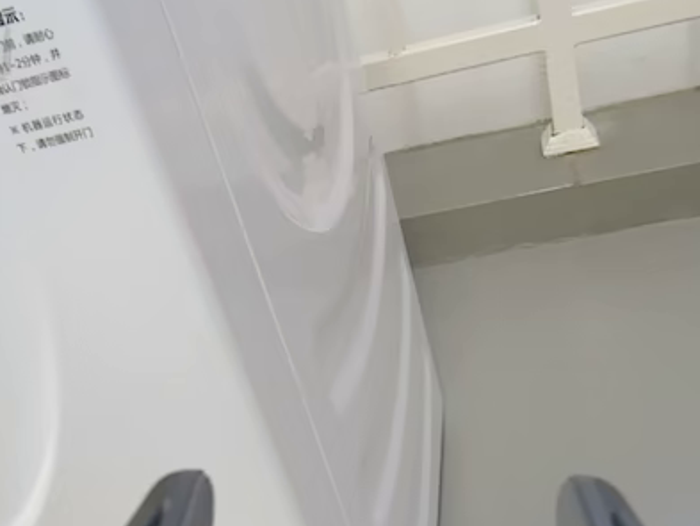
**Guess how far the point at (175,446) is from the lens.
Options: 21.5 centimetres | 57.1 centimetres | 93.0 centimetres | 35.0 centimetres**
35.0 centimetres

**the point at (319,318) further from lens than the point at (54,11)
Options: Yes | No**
Yes

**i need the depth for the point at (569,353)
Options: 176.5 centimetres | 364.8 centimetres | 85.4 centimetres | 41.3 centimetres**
85.4 centimetres

